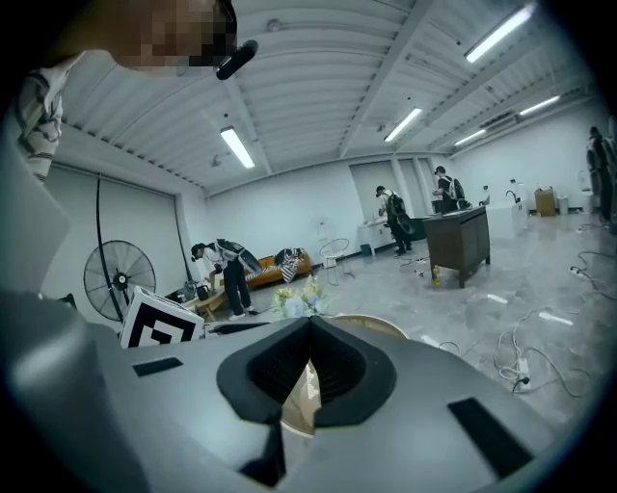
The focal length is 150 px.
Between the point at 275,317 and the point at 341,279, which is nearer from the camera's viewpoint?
the point at 275,317

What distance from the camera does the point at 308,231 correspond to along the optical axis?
3.602m

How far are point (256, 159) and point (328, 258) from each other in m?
2.592

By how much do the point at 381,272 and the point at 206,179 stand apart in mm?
4123

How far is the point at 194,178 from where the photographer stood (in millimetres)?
2574

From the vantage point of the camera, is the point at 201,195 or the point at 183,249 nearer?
the point at 183,249

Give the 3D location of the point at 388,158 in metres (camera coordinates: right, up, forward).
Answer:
(2.386, 2.652, 3.677)

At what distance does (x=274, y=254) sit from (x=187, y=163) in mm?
2739

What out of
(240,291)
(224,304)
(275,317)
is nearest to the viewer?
(275,317)

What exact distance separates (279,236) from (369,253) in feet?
7.524

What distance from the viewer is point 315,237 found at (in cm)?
362.5

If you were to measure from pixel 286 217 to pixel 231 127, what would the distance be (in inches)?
91.54

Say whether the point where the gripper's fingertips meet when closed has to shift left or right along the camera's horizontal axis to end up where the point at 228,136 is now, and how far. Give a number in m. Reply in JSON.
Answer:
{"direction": "left", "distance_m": 1.026}

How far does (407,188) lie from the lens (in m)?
3.778

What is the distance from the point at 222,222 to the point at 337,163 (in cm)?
344.3

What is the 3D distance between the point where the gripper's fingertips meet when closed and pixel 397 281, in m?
2.066

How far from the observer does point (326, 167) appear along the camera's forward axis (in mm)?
3546

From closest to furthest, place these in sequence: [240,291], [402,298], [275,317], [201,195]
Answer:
[402,298], [275,317], [240,291], [201,195]

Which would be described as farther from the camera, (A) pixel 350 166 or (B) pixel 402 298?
(A) pixel 350 166

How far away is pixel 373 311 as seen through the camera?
4.367ft

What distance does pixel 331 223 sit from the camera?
3.625 metres

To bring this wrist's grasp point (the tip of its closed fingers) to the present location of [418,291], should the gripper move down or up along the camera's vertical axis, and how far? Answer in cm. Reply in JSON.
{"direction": "down", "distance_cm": 44.7}

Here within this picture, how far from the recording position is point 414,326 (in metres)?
0.929

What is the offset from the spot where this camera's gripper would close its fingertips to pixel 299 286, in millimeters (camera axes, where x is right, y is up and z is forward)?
(-172, -718, 2622)

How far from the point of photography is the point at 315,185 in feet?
11.648

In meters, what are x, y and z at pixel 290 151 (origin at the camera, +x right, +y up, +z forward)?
(-0.398, 2.098, 2.879)

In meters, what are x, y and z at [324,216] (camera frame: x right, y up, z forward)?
(0.395, 0.760, 3.602)
